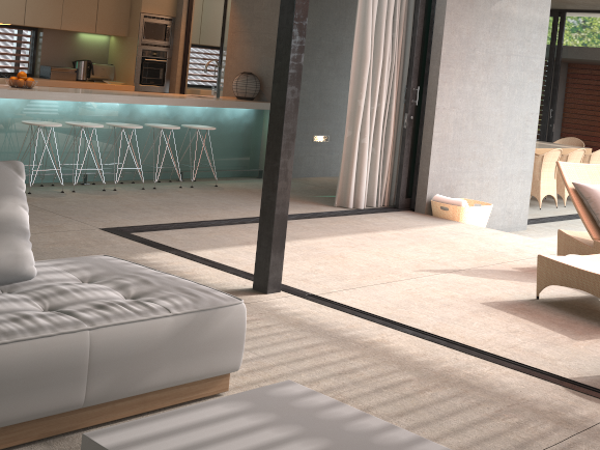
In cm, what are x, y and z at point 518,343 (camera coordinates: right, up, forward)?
(118, -63, 525)

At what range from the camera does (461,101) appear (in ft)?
32.0

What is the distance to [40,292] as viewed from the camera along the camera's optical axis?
3.56 metres

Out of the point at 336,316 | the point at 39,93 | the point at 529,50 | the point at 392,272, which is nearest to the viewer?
the point at 336,316

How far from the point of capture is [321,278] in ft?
20.5

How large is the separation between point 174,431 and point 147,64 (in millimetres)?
9486

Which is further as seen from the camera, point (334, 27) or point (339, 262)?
point (334, 27)

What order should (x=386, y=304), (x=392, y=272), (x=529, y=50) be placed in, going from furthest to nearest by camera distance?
(x=529, y=50)
(x=392, y=272)
(x=386, y=304)

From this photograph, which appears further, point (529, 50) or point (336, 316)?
point (529, 50)

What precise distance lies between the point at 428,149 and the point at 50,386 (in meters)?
6.84

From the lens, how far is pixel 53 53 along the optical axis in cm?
1137

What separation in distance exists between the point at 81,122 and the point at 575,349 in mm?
5249

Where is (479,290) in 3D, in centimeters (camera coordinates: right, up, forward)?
(120, -43, 641)

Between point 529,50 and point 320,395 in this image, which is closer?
point 320,395

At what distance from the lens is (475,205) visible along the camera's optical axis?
10.3 m

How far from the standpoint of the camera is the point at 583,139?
71.5 feet

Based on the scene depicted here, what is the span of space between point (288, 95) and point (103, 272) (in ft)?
6.05

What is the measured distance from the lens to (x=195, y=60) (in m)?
13.4

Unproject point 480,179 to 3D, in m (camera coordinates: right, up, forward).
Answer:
(1.98, 0.51, 10.31)

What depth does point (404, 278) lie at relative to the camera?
653 cm

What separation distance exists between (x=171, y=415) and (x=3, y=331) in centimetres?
63

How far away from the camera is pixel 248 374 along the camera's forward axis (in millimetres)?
4166

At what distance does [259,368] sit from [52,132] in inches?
205
